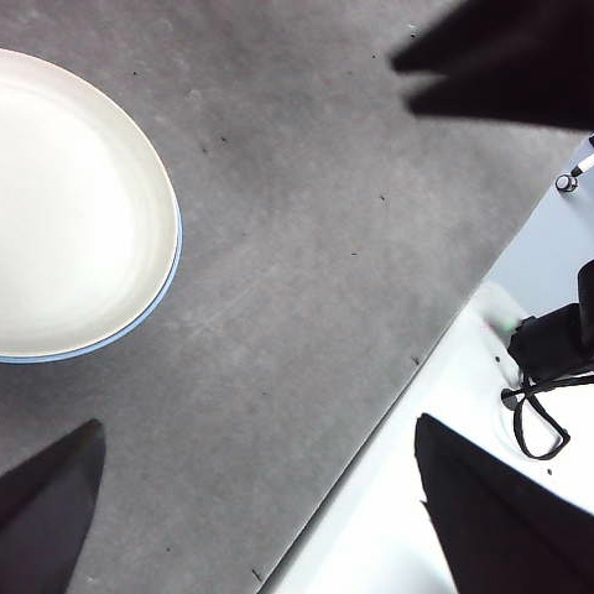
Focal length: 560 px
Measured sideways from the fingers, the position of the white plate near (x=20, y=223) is 13.6 centimetres to the left.
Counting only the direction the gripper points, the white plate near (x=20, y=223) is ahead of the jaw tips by 20.5 centimetres.
